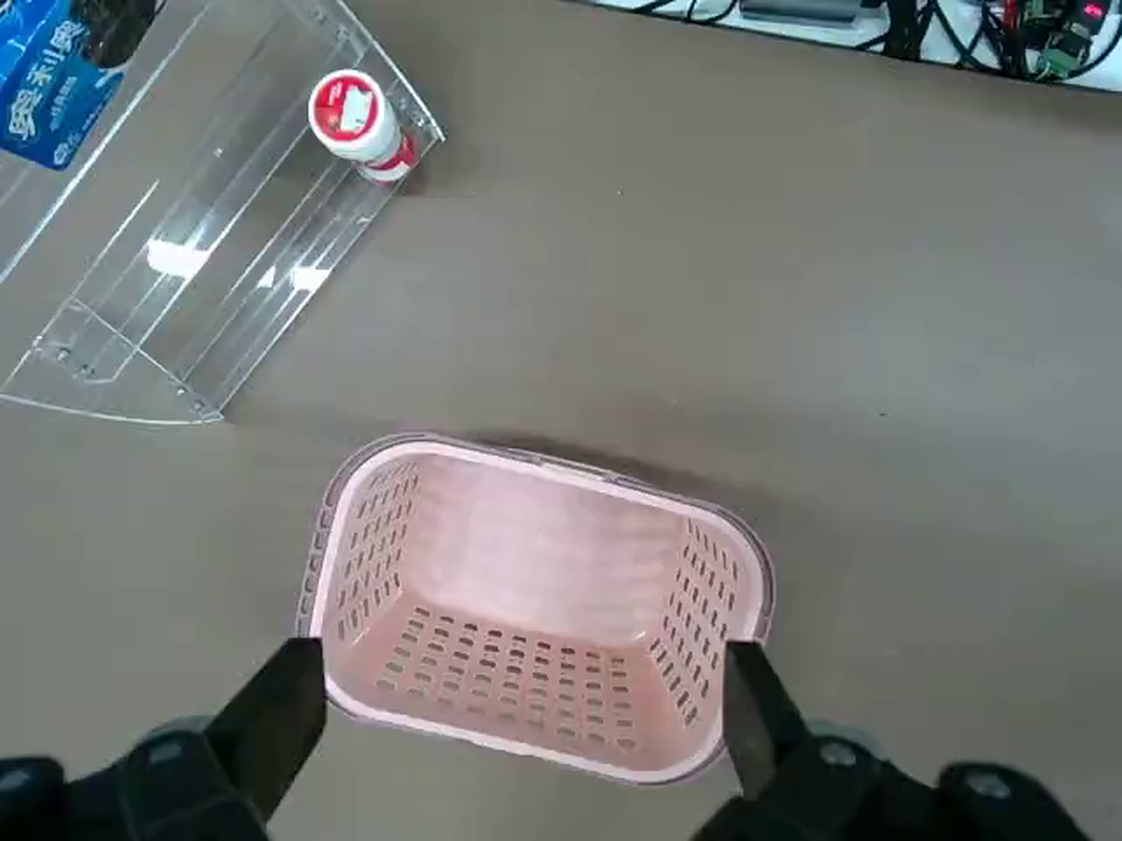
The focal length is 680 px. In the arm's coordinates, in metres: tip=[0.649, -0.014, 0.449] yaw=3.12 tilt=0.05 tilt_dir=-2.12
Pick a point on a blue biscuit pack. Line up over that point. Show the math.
Blue biscuit pack: at (67, 51)
Going straight down, the gripper lands at: (547, 471)
Gap right in the image ~ -0.238 m
Gap up in the image ~ 0.226 m
Image right, in the arm's axes = (cos(yaw), sin(yaw)) = (cos(3.12), sin(3.12)) = (-1.000, 0.022)
Image up, in the arm's axes = (-sin(yaw), cos(yaw)) = (-0.022, -1.000)
Move = gap right * image right + gap up * image up = -0.238 * (-1.000, 0.022) + 0.226 * (-0.022, -1.000) = (0.233, -0.231) m
New position = tip + move = (0.649, -0.014) + (0.233, -0.231) = (0.882, -0.245) m
Length of the move = sqrt(0.233**2 + (-0.231)**2) = 0.328 m
Lined up to begin with (within 0.02 m)? 0.328 >= 0.02, so no
